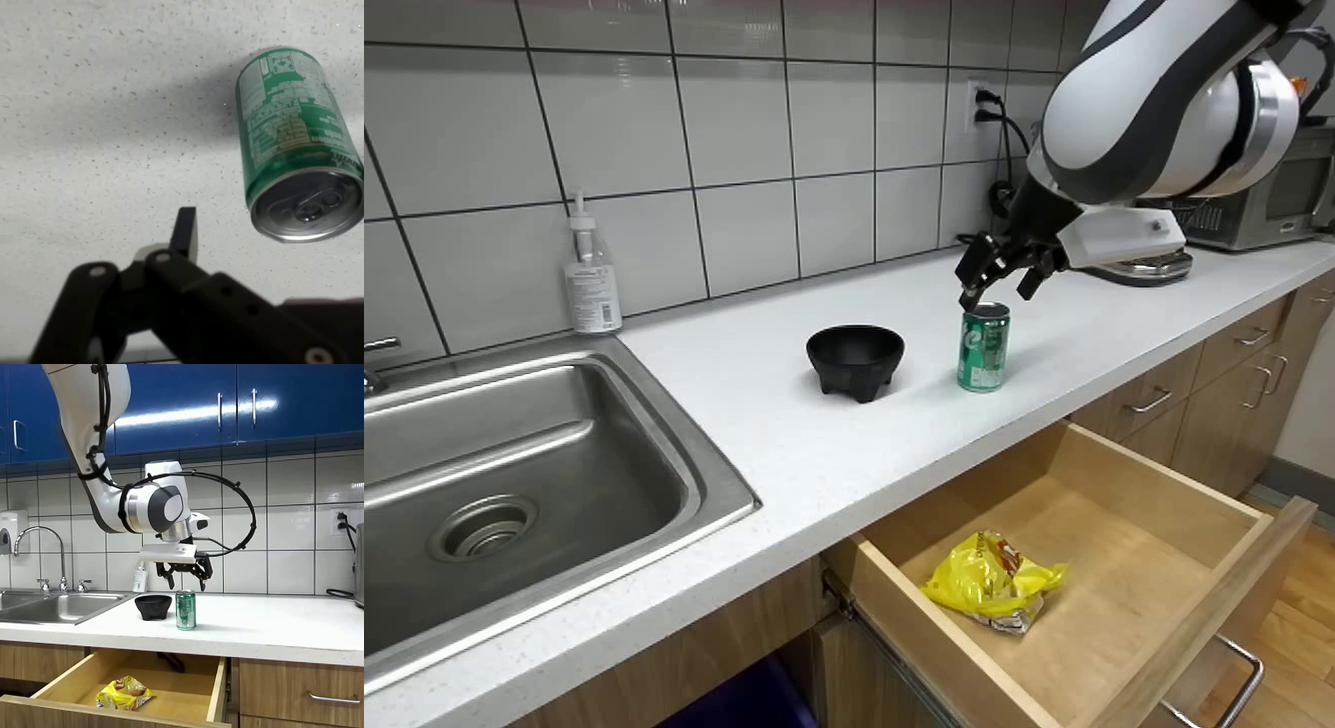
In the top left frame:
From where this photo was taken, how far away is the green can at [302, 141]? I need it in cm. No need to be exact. 16
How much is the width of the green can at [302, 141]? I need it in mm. 52
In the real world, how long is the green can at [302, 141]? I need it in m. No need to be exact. 0.11
